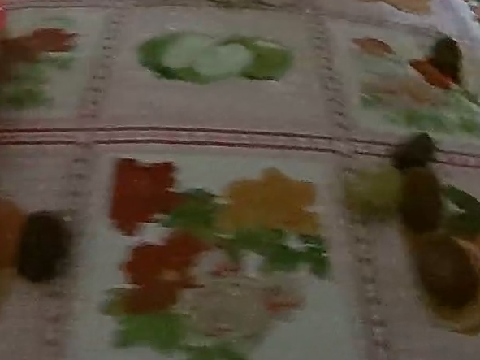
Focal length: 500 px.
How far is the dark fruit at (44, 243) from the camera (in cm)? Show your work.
Actual size: about 2.7 cm
Opposite edges: (40, 283), (49, 211)
Size in the image = sqrt((49 - 40)^2 + (283 - 211)^2) = 73 px
Distance = focal length * actual size / size in the image = 500 * 2.7 / 73 = 18.5 cm
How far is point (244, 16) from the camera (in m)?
0.281
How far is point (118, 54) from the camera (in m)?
0.249
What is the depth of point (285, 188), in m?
0.214
